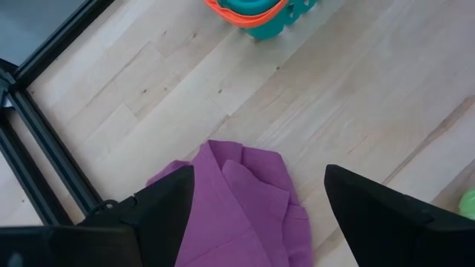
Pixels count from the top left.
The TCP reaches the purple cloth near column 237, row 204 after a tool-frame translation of 0.01 m to the left, 0.09 m down and 0.10 m forward.
